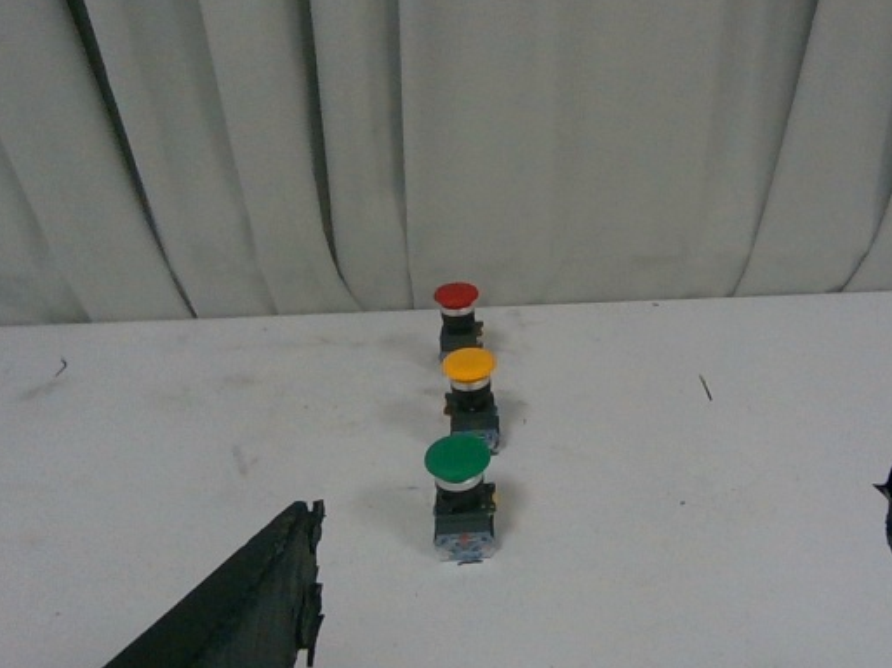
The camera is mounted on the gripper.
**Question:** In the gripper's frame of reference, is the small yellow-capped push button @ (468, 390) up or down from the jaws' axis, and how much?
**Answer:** down by 19.8 cm

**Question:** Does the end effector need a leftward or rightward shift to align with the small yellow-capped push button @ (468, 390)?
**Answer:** left

